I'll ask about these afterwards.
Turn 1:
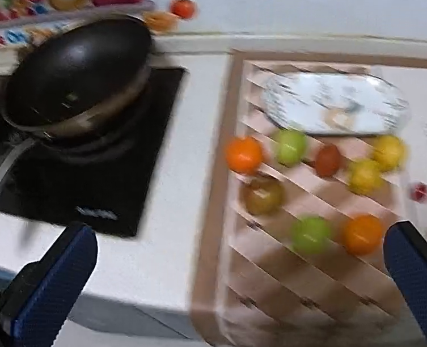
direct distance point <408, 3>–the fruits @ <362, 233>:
48.4 cm
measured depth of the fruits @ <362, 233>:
41.8 cm
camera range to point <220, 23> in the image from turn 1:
68.9 cm
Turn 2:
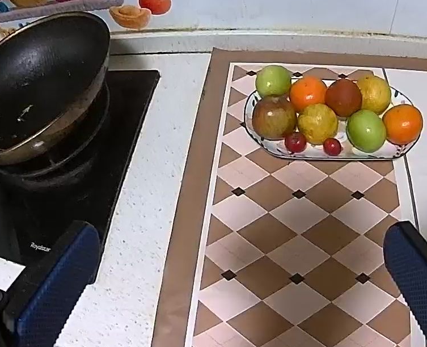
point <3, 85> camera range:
53.8 cm
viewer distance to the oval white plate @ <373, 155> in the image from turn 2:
45.5 cm
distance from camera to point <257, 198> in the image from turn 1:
46.3 cm
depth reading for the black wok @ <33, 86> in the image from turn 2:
55.3 cm
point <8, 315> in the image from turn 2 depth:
7.1 cm
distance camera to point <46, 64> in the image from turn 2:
55.2 cm
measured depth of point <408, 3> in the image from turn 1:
56.2 cm
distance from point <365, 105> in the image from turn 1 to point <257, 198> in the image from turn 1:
29.1 cm
